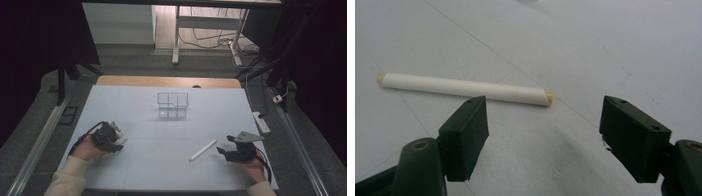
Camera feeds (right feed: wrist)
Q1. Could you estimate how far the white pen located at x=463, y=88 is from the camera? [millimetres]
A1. The camera is 146 mm from the white pen located at x=463, y=88.

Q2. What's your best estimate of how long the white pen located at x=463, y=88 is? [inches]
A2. 5.8 in end to end.

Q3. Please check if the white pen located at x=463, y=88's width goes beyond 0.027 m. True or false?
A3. False.

